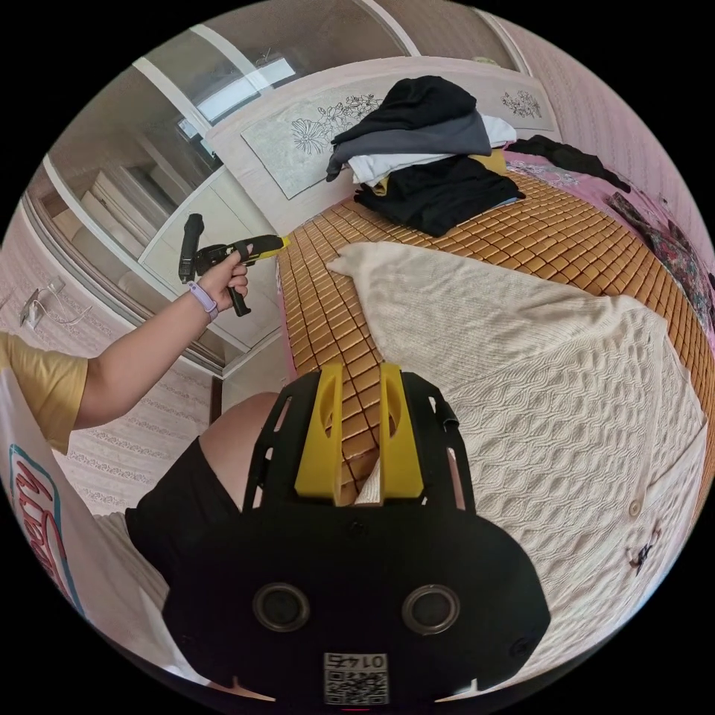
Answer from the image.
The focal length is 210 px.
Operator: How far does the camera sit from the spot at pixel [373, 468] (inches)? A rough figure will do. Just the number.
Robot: 8
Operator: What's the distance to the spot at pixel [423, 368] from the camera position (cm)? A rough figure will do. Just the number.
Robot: 22
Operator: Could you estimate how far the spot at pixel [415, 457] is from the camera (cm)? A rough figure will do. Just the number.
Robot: 7
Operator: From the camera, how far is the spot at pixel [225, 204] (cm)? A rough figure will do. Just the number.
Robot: 62
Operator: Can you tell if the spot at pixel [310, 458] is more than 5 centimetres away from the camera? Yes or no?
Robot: Yes.
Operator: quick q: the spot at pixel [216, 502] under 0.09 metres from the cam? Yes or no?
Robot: No.
